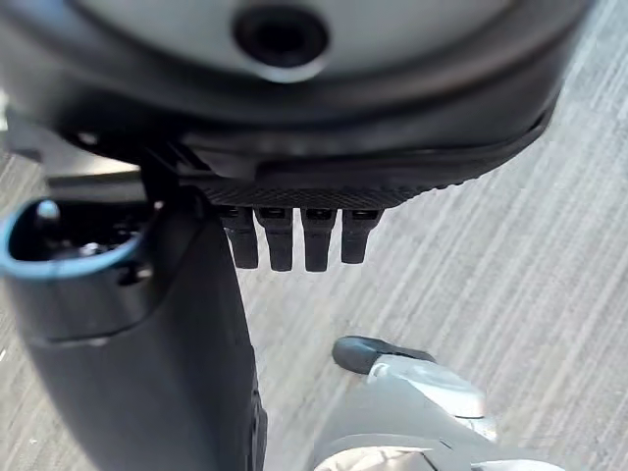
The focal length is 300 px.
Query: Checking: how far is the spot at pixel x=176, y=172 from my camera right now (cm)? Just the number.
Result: 6.1
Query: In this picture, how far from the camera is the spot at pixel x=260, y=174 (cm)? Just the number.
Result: 6.4
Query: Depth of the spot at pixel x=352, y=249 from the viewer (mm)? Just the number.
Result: 175
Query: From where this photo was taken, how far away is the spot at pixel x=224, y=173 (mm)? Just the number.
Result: 62
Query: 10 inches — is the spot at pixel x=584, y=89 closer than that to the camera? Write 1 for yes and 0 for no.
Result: 0
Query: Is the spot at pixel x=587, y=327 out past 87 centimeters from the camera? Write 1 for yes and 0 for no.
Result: 0
